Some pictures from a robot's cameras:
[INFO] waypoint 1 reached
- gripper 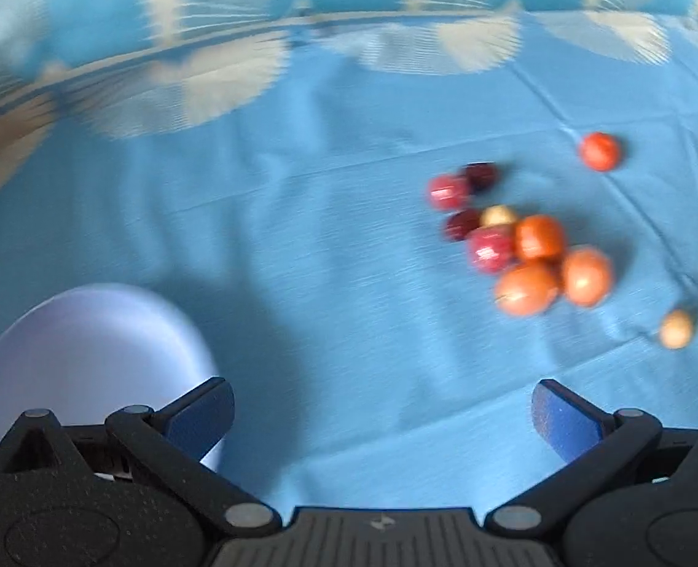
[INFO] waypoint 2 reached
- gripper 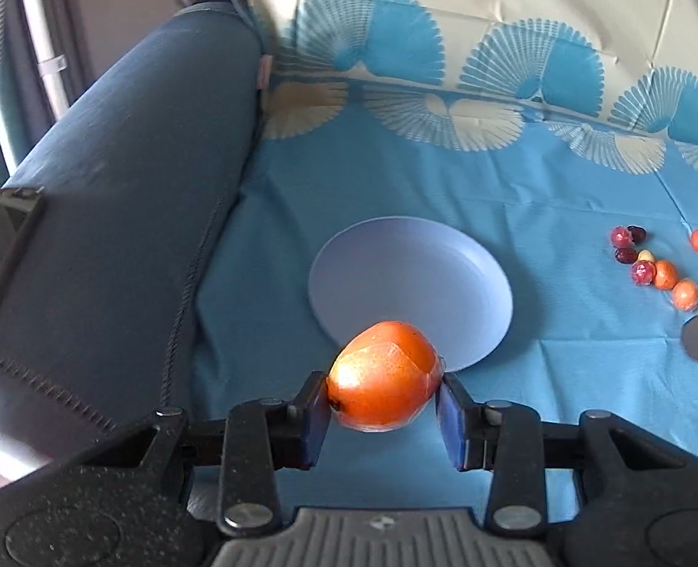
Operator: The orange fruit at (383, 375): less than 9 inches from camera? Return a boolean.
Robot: True
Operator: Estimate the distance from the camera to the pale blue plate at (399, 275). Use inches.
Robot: 18.7
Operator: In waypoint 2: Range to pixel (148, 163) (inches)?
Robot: 14.6
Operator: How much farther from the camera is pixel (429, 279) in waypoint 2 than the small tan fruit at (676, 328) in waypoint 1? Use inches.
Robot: 8.8
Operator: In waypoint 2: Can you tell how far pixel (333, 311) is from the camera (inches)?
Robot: 16.9
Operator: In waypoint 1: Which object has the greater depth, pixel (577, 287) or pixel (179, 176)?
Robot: pixel (179, 176)
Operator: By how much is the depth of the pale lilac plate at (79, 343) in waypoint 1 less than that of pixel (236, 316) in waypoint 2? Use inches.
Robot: 5.8
